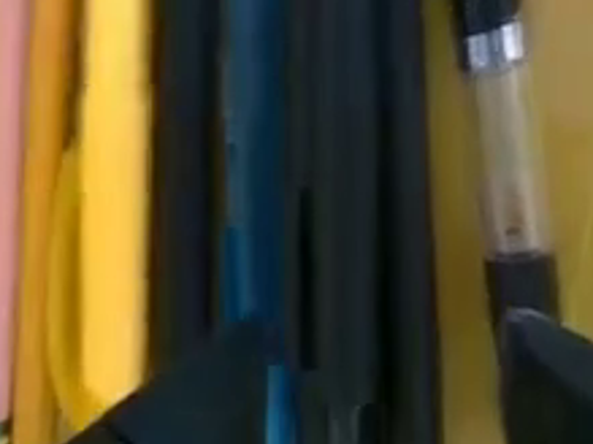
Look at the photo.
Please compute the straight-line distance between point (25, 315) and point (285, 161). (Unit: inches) ~2.1 in.
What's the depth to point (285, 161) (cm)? ~13.9 cm.
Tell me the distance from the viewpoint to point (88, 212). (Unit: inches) ~5.7 in.
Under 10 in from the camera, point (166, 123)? Yes.
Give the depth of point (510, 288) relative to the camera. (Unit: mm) ~139 mm.
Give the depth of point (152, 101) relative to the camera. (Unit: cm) ~14.4 cm.
